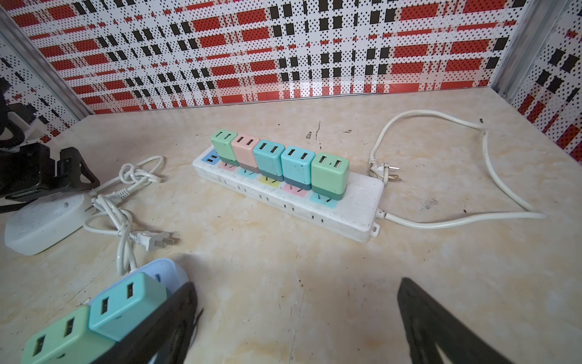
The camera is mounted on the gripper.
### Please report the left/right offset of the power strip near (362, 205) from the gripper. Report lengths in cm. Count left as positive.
-8.1

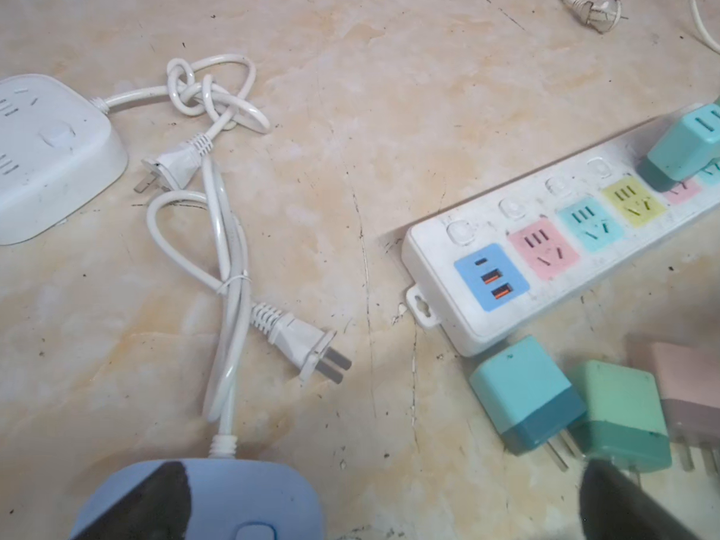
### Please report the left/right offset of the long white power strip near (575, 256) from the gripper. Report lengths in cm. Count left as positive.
-11.9

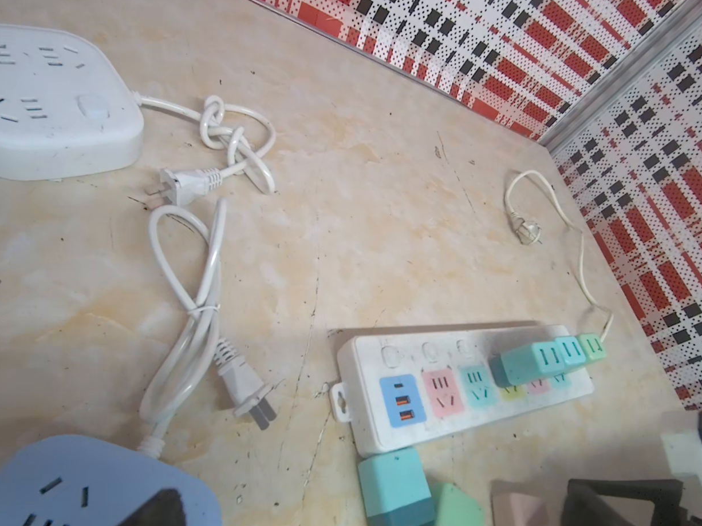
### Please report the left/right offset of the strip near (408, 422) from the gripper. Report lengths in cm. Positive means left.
-2.7

